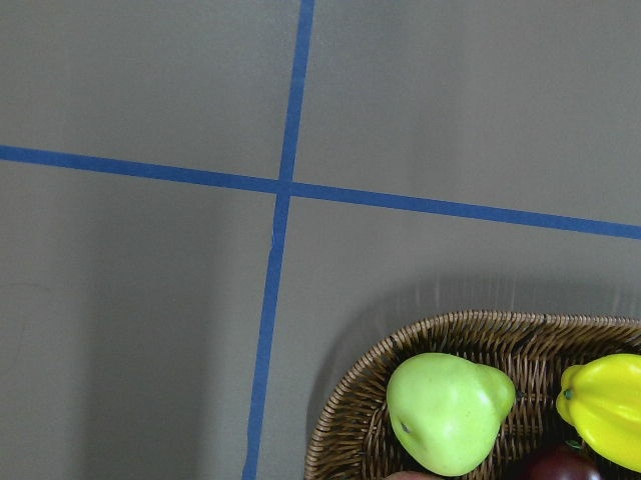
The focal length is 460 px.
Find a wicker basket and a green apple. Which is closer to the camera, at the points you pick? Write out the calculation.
Wicker basket: at (355, 445), depth ≈ 32.6 cm
Green apple: at (451, 402), depth ≈ 27.9 cm
Comparison: 27.9 < 32.6
Closer: green apple
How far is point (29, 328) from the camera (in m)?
0.323
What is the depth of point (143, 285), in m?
0.329
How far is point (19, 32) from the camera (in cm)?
32.2
